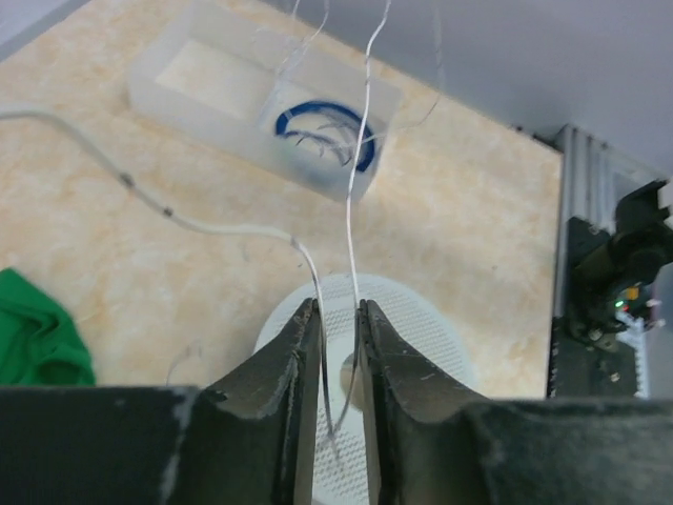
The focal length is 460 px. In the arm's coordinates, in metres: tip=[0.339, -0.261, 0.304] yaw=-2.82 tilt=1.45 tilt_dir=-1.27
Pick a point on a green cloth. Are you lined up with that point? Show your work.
Green cloth: pixel (29, 351)
Where the gripper would land, going straight down: (261, 455)
Error right in the image ≈ -0.192 m
Error up in the image ≈ 0.063 m
Image right, in the arm's axes = (cos(yaw), sin(yaw)) = (cos(-2.82), sin(-2.82)) = (-0.949, -0.316)
Image up, in the arm's axes = (-sin(yaw), cos(yaw)) = (0.316, -0.949)
Move = error right × image right + error up × image up = -0.192 × (-0.949, -0.316) + 0.063 × (0.316, -0.949) = (0.202, 0.001) m
Goal = tip + move = (0.339, -0.261) + (0.202, 0.001) = (0.541, -0.260) m
Distance to move = √(0.202² + 0.001²) = 0.202 m
Lined up (within 0.02 m)? 0.202 ≥ 0.02, so no
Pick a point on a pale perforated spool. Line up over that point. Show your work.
Pale perforated spool: pixel (420, 323)
Where the gripper would land, going straight down: (261, 455)
Error right in the image ≈ 0.128 m
Error up in the image ≈ 0.110 m
Image right, in the arm's axes = (cos(yaw), sin(yaw)) = (cos(-2.82), sin(-2.82)) = (-0.949, -0.316)
Image up, in the arm's axes = (-sin(yaw), cos(yaw)) = (0.316, -0.949)
Move = error right × image right + error up × image up = 0.128 × (-0.949, -0.316) + 0.110 × (0.316, -0.949) = (-0.087, -0.145) m
Goal = tip + move = (0.339, -0.261) + (-0.087, -0.145) = (0.252, -0.406) m
Distance to move = √((-0.087)² + (-0.145)²) = 0.169 m
Lined up to begin with (within 0.02 m)? 0.169 ≥ 0.02, so no
